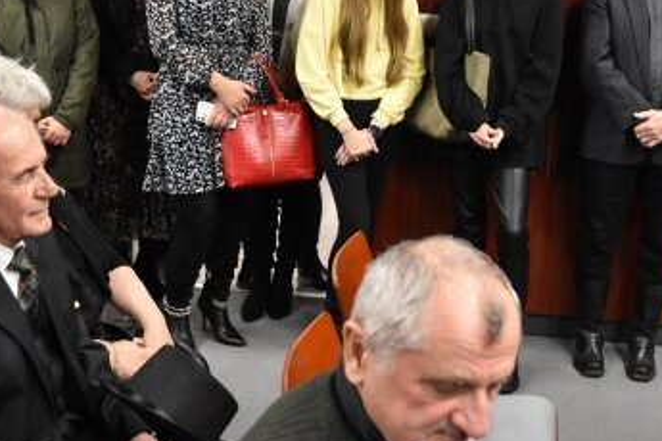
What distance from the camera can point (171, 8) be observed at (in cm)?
411

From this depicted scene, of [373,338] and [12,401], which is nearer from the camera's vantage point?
[373,338]

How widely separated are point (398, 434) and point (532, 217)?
10.8ft

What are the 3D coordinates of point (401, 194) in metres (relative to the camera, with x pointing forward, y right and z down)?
(4.82, 0.32, -0.12)

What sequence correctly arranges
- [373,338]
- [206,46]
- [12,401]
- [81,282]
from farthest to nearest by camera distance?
[206,46] → [81,282] → [12,401] → [373,338]

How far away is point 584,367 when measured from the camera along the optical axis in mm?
4423

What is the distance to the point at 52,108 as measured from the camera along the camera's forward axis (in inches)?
170

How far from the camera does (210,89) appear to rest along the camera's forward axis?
4.18m

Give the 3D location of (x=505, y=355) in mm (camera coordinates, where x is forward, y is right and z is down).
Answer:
(1614, 262, 203)

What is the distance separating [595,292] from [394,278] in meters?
3.05

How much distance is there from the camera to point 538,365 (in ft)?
14.8

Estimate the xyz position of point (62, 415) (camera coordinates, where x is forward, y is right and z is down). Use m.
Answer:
(2.32, -0.59, 0.43)

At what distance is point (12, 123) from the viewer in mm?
2233

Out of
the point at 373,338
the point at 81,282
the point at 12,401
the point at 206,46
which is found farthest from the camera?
the point at 206,46

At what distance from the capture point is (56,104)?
432 centimetres

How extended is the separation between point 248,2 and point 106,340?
6.22 ft

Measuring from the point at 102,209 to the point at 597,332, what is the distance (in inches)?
85.8

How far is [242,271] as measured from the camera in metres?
4.97

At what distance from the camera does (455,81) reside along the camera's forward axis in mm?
4260

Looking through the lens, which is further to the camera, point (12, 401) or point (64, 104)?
point (64, 104)

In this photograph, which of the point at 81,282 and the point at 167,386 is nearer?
the point at 167,386

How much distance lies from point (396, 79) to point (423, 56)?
171 mm

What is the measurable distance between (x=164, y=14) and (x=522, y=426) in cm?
235
